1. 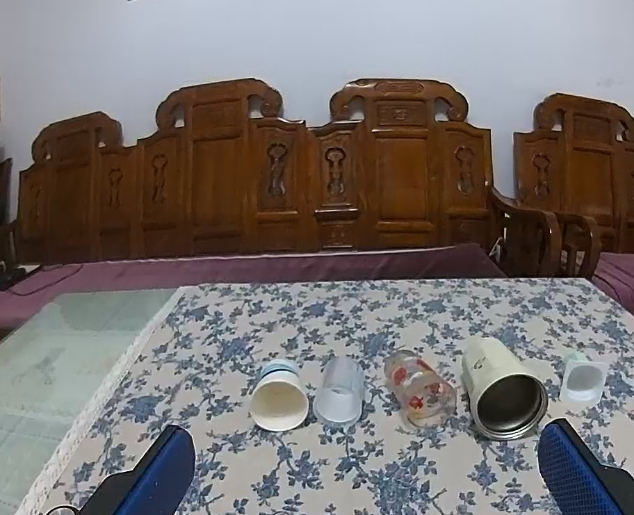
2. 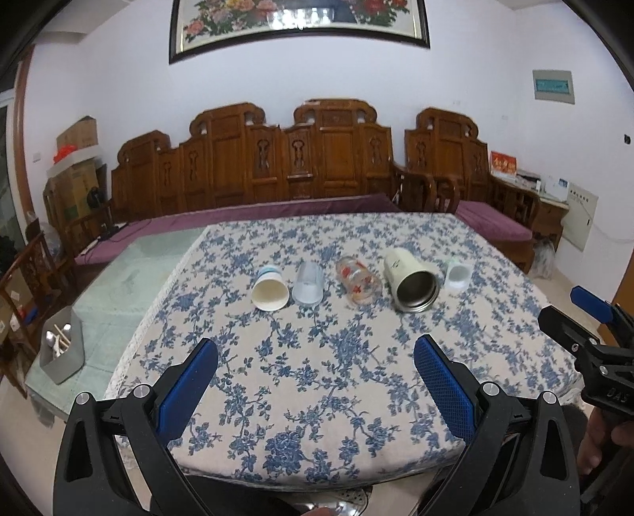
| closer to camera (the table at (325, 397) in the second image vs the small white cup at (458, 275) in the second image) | the table |
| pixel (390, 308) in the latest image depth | 0.45 meters |
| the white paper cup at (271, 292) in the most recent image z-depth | 0.45 meters |
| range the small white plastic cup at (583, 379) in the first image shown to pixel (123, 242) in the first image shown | 1.68 meters |
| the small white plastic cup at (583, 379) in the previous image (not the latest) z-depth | 0.47 meters |
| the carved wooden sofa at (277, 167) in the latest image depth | 1.41 meters |
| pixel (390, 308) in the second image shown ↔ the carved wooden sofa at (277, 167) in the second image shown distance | 1.25 meters |
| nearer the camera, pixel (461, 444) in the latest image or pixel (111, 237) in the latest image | pixel (461, 444) in the latest image |
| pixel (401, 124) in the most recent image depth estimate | 1.34 meters |
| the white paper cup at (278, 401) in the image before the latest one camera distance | 0.49 meters |
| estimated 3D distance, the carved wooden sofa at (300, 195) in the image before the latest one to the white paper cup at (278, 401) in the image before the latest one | 1.18 meters |
